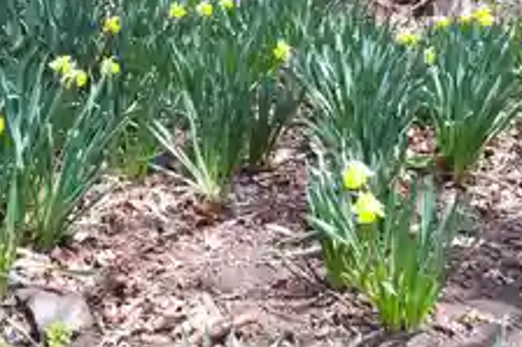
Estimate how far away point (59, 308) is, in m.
2.63
